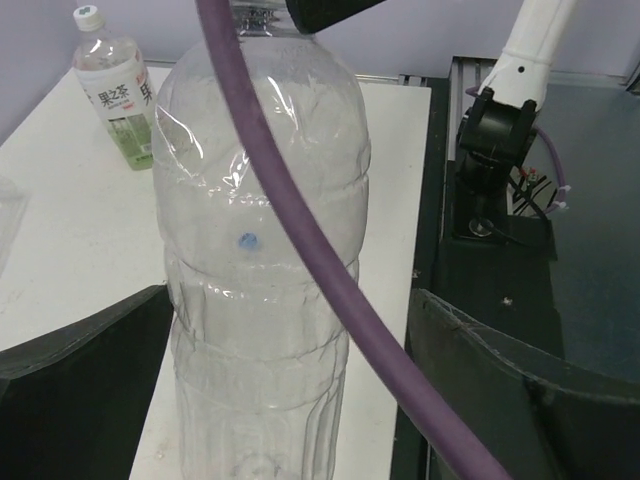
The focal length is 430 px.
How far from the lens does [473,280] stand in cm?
52.3

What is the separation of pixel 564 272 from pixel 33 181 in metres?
0.765

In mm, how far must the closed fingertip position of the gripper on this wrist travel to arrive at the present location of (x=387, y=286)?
391

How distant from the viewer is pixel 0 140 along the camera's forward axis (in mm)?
721

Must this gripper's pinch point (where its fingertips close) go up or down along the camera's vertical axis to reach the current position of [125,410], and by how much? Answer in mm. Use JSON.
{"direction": "down", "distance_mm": 26}

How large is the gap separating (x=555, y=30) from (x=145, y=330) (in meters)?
0.479

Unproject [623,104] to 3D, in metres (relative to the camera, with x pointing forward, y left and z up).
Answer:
(0.704, -0.484, 0.216)

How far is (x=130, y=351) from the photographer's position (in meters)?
0.114

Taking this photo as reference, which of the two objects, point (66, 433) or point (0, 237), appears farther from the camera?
point (0, 237)

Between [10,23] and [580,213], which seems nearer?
[580,213]

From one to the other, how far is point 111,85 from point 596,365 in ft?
2.146

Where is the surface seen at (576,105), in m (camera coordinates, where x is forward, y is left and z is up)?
(0.706, -0.411, 0.216)

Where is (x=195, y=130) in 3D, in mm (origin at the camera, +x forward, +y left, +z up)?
(102, 30, 26)

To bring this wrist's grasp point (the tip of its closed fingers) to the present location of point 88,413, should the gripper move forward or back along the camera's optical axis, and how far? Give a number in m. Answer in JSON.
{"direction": "back", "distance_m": 0.057}

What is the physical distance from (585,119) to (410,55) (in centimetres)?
30.7

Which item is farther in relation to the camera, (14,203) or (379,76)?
(379,76)

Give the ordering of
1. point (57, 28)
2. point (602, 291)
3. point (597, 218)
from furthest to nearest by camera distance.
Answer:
point (57, 28), point (597, 218), point (602, 291)

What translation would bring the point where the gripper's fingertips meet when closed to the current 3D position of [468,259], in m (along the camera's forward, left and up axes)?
(0.391, -0.194, -0.005)

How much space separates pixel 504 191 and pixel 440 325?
0.532 metres

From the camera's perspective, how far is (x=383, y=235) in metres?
0.572

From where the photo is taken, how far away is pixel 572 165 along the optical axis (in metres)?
0.631

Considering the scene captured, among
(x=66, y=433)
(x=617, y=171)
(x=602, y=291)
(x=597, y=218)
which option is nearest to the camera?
(x=66, y=433)

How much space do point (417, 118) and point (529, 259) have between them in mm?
296

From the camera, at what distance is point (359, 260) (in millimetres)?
549

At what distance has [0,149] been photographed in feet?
2.316

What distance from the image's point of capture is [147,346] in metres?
0.127

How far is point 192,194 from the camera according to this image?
0.347 ft
